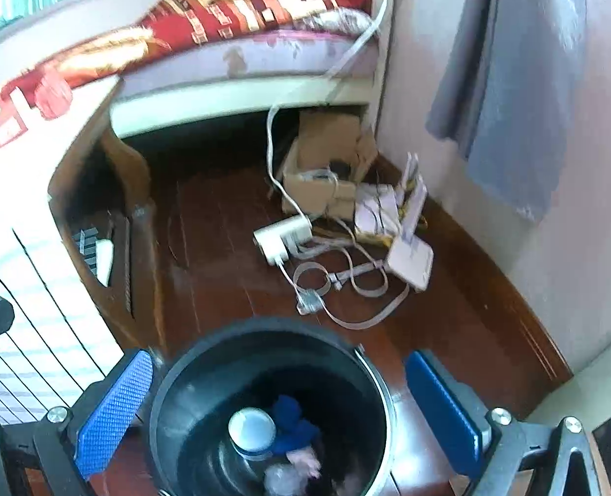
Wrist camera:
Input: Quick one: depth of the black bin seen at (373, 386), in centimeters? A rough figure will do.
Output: 27 centimeters
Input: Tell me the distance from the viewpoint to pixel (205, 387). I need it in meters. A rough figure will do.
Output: 0.33 meters
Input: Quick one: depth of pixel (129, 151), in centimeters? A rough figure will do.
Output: 59 centimeters
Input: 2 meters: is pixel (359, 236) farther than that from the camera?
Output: no
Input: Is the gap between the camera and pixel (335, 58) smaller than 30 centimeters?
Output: no
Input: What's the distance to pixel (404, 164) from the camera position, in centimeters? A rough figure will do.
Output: 91 centimeters
